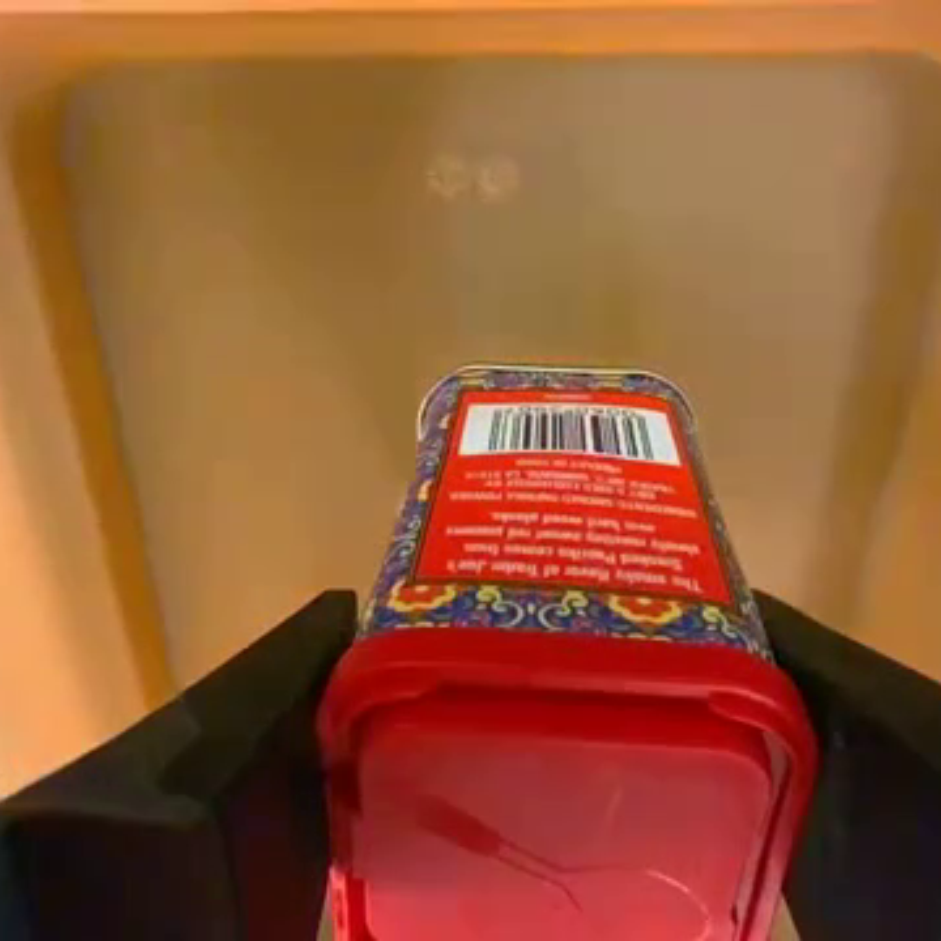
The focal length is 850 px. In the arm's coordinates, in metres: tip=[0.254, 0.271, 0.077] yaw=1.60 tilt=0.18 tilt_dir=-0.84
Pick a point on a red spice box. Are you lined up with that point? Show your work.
Red spice box: at (563, 524)
Where the gripper would land: (543, 625)
Error right in the image ≈ 0.002 m
Error up in the image ≈ 0.018 m
Image right, in the arm's axes = (cos(yaw), sin(yaw)) = (cos(1.60), sin(1.60)) = (-0.029, 1.000)
Image up, in the arm's axes = (-sin(yaw), cos(yaw)) = (-1.000, -0.029)
Move = error right × image right + error up × image up = 0.002 × (-0.029, 1.000) + 0.018 × (-1.000, -0.029) = (-0.018, 0.001) m
Goal = tip + move = (0.254, 0.271) + (-0.018, 0.001) = (0.236, 0.272) m
Length of the move = √((-0.018)² + 0.001²) = 0.018 m
Lined up (within 0.02 m)? 0.018 < 0.02, so yes
